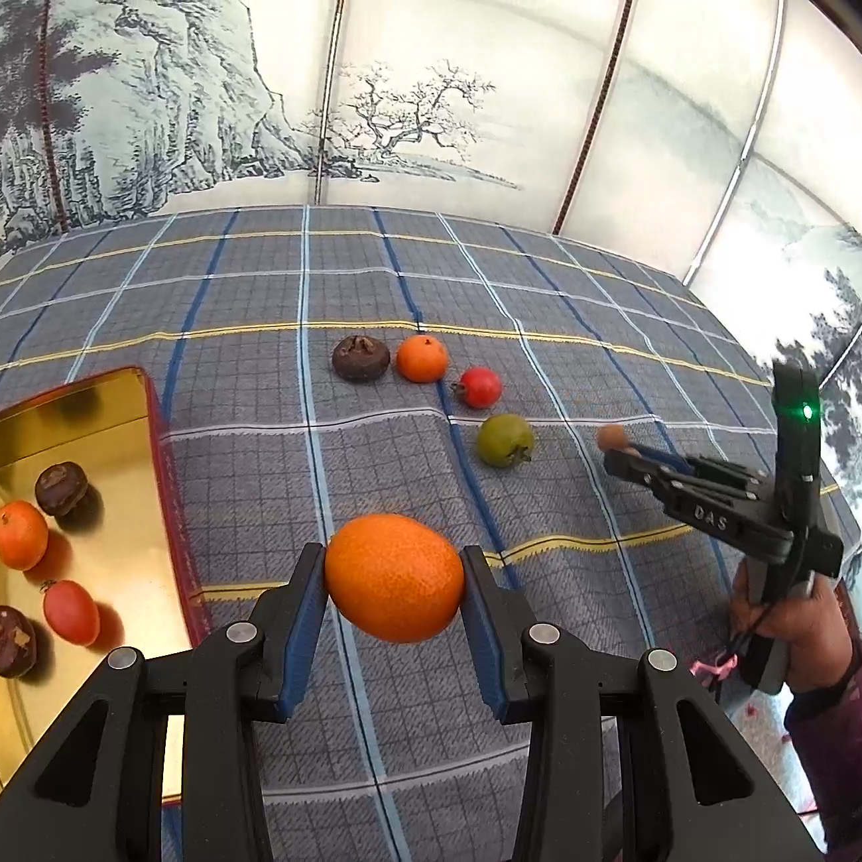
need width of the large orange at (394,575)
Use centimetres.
About 3.8 centimetres across.
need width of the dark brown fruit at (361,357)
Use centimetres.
About 4.3 centimetres across.
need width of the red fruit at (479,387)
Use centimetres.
About 3.1 centimetres across.
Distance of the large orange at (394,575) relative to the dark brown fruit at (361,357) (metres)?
Just about 0.216 metres.
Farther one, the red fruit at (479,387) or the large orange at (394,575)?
The red fruit is further away.
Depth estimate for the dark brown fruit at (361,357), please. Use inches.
Maybe 11.3 inches.
